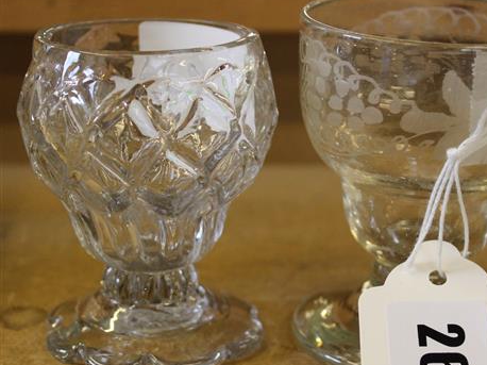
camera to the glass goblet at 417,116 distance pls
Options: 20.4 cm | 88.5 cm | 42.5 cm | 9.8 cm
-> 42.5 cm
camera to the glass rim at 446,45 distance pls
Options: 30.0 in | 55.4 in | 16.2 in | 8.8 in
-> 16.2 in
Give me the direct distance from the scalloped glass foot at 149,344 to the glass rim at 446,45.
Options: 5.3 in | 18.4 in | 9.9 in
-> 5.3 in
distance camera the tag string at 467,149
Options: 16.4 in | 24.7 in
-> 16.4 in
